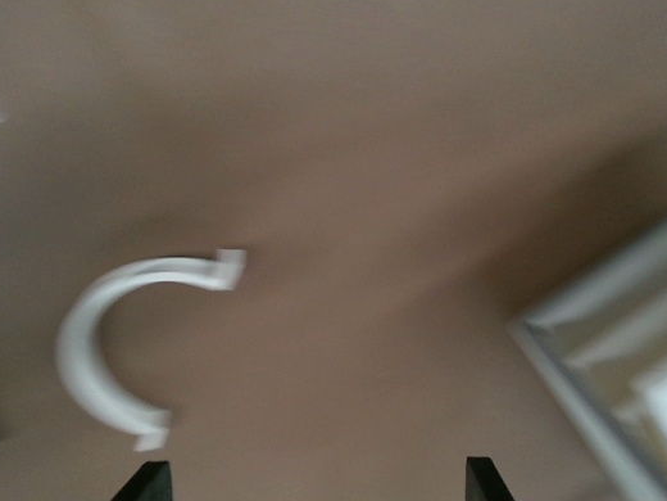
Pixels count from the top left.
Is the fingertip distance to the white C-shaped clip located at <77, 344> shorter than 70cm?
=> yes
